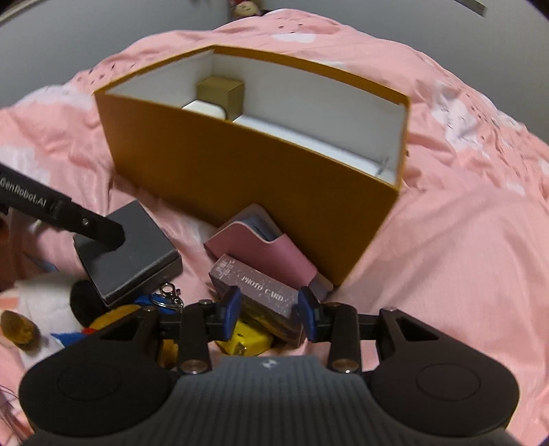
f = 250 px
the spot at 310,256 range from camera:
22 centimeters
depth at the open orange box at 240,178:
19 centimeters
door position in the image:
Not found
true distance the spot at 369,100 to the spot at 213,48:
24 centimeters
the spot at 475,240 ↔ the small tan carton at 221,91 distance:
36 centimeters
